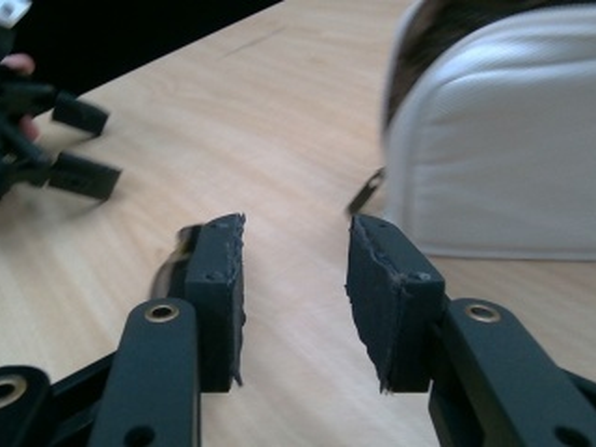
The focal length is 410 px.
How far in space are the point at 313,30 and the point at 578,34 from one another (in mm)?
356

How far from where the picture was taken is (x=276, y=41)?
41.9cm

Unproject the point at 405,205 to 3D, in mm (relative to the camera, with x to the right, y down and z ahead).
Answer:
(44, -7, 171)

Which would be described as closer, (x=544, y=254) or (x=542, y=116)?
(x=542, y=116)

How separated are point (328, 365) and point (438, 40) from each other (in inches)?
5.53

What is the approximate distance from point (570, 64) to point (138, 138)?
0.934 feet

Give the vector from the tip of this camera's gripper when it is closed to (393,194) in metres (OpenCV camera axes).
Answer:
(0.040, -0.018, 0.058)

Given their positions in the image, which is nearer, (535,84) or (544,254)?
(535,84)

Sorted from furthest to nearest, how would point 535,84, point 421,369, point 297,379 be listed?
point 297,379
point 535,84
point 421,369

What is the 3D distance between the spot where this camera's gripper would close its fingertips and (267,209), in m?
0.123

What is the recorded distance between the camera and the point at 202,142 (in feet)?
0.972

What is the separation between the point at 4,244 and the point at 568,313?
304 millimetres

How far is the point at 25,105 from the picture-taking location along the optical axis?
0.899ft

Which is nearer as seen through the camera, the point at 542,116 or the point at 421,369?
the point at 421,369

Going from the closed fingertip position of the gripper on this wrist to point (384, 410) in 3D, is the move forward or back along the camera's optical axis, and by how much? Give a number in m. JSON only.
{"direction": "forward", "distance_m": 0.035}

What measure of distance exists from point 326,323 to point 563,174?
0.103 meters

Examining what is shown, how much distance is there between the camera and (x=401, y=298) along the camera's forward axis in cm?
7.4

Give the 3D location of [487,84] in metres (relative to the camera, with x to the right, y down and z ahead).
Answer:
(0.054, -0.040, 0.120)

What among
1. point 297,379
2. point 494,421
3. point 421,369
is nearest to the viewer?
point 494,421

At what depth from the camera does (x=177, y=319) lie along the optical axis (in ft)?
0.218

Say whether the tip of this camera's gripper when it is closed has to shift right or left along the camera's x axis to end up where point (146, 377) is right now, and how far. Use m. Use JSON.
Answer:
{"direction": "left", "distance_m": 0.020}

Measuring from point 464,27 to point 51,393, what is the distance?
18.6 centimetres

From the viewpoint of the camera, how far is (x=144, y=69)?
16.51 inches

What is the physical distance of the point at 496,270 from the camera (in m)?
0.186

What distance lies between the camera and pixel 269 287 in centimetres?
19.4

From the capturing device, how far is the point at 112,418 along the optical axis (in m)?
0.047

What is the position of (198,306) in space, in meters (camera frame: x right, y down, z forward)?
(-0.018, 0.015, 0.073)
